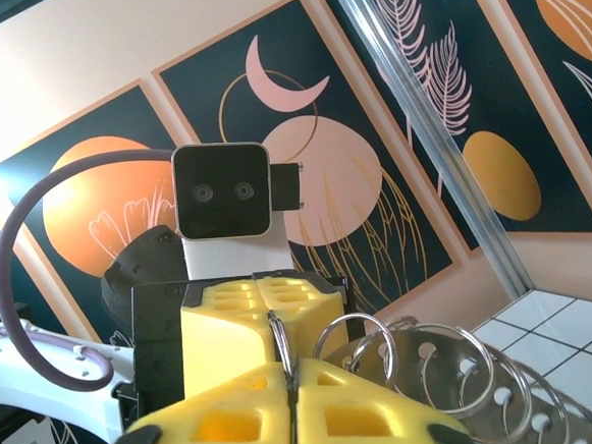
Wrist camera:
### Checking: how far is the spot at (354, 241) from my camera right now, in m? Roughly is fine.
0.79

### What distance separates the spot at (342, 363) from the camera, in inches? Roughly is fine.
4

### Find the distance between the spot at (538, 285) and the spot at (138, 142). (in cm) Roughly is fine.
81

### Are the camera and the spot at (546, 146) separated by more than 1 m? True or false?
false

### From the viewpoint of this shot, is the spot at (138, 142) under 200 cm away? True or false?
true

